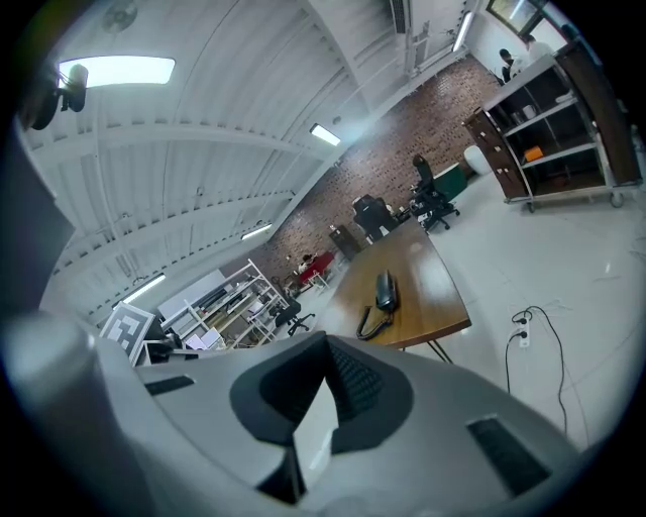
- Range to pixel (x=455, y=215)? (Unit: m) A rough figure will do. Leave out the unit.
= 1.8
- Range to pixel (x=333, y=193)? (Unit: m) A rough figure will do. Leave out the unit.
= 3.8
- Range to pixel (x=336, y=122)? (Unit: m) A rough figure will do. Leave out the unit.
= 2.1
- Range to pixel (x=221, y=136)? (Unit: m) A rough figure will do. Leave out the unit.
= 1.2
- Range to pixel (x=336, y=253)? (Unit: m) A rough figure will do. Leave out the unit.
= 4.2
- Range to pixel (x=392, y=219)? (Unit: m) A rough figure will do. Leave out the unit.
= 2.0
